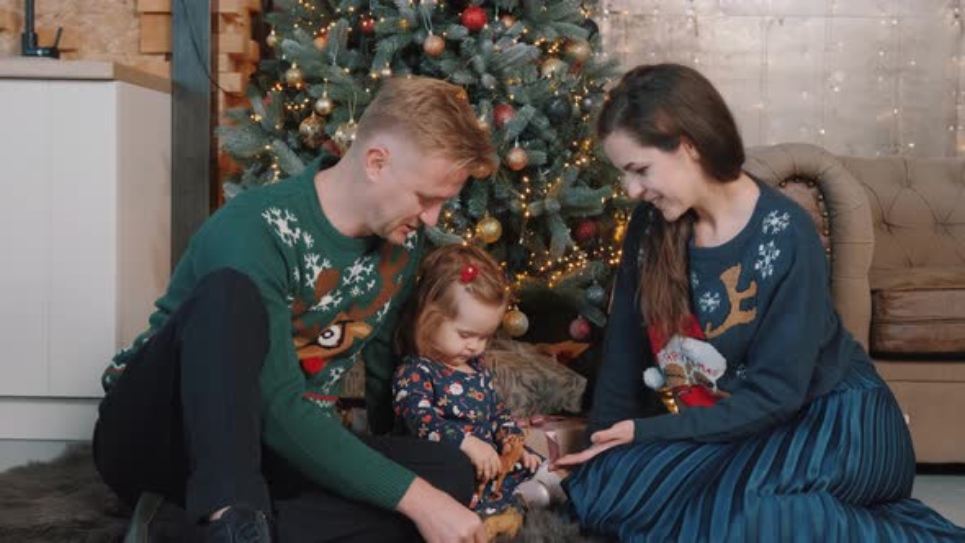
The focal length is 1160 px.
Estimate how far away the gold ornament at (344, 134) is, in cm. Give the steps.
Edges: (354, 121), (337, 147)
Physical span: about 7.7 cm
Span in the image = sqrt((354 - 337)^2 + (147 - 121)^2) = 31 px
Distance from the camera = focal length * physical span / span in the image = 1160 * 7.7 / 31 = 288.1 cm
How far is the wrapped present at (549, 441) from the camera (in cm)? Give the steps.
Edges: (518, 422), (586, 423)
Physical span: about 14.8 cm
Span in the image = sqrt((586 - 518)^2 + (423 - 422)^2) = 68 px
Distance from the camera = focal length * physical span / span in the image = 1160 * 14.8 / 68 = 252.5 cm
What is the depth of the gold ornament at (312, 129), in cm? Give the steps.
Edges: (311, 113), (311, 148)
Physical span: about 9.0 cm
Span in the image = 148 - 113 = 35 px
Distance from the camera = focal length * physical span / span in the image = 1160 * 9.0 / 35 = 298.3 cm
